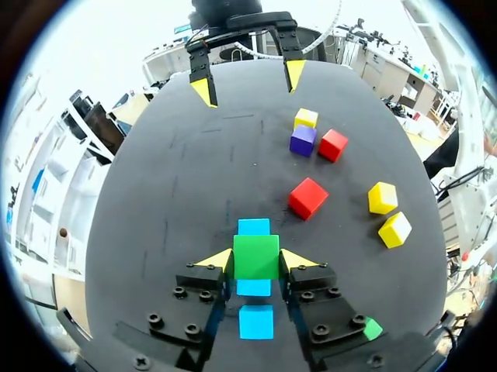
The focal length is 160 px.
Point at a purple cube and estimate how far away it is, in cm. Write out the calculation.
Pixel: (303, 139)
Endpoints: (291, 136), (313, 143)
Size in pixels = √((313 − 291)² + (143 − 136)²) = 23 px
Actual size ≈ 3.0 cm
Distance = focal length × actual size ÷ size in pixels = 160 × 3.0 ÷ 23 = 20.9 cm
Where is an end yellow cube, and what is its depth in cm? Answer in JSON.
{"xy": [306, 118], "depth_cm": 22.1}
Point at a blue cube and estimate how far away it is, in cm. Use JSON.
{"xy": [256, 317], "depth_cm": 11.1}
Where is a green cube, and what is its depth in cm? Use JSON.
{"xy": [256, 252], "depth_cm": 10.3}
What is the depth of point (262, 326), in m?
0.106
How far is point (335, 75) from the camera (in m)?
0.367
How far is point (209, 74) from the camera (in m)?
0.147
